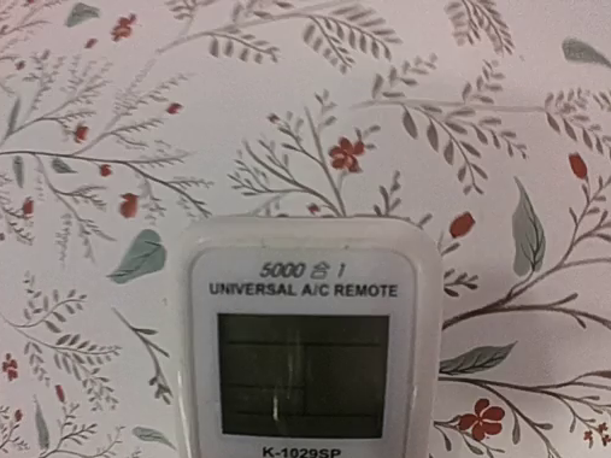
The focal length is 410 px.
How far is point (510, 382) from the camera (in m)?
0.13
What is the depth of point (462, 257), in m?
0.13
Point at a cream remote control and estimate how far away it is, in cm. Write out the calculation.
Pixel: (311, 316)
Edges: (178, 397), (433, 397)
Apparent size = 433 - 178 = 255 px
Physical size ≈ 4.7 cm
Distance from the camera = focal length * physical size / apparent size = 410 * 4.7 / 255 = 7.6 cm
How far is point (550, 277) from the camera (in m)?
0.12
